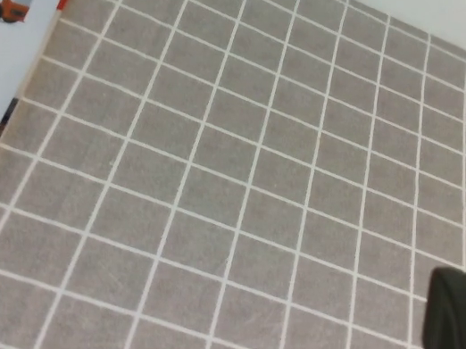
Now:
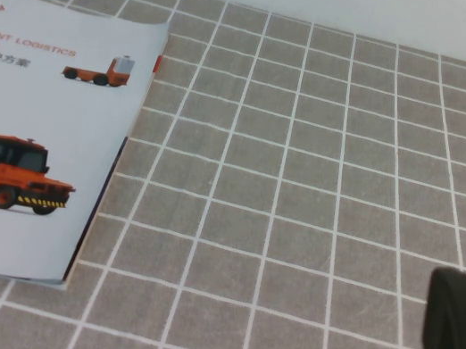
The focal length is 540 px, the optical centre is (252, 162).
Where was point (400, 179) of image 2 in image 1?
[316, 170]
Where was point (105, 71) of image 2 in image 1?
[0, 0]
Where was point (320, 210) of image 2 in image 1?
[227, 203]
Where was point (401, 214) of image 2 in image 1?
[308, 212]
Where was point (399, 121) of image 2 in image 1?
[329, 99]
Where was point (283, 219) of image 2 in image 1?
[185, 212]
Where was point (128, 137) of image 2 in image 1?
[19, 97]
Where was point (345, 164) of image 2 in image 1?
[262, 149]
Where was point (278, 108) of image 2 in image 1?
[202, 71]
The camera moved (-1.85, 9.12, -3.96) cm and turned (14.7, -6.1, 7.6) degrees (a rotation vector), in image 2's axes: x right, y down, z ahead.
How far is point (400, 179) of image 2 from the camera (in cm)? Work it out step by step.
Match in image 1: (316, 170)
Lens distortion: small
Corrected for the turn = (316, 170) rotated by (-14.7, 6.1, -7.6) degrees = (389, 300)
Parallax in y = 300 - 179 = 121 px
Pixels from centre = 300 - 162 = 138 px
Depth = (focal length * move down - pixels from centre * move ahead) / parallax = (540 * 9.12 - 138 * (-3.96)) / 121 = (4924.8 - (-546.48)) / 121 = 5471.28 / 121 = 45.2 cm
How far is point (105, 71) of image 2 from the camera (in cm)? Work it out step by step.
Match in image 1: (0, 0)
Lens distortion: small
Corrected for the turn = (0, 0) rotated by (-14.7, 6.1, -7.6) degrees = (65, 175)
Parallax in y = 175 - 71 = 104 px
Pixels from centre = 175 - 162 = 13 px
Depth = (focal length * move down - pixels from centre * move ahead) / parallax = (540 * 9.12 - 13 * (-3.96)) / 104 = (4924.8 - (-51.48)) / 104 = 4976.28 / 104 = 47.8 cm
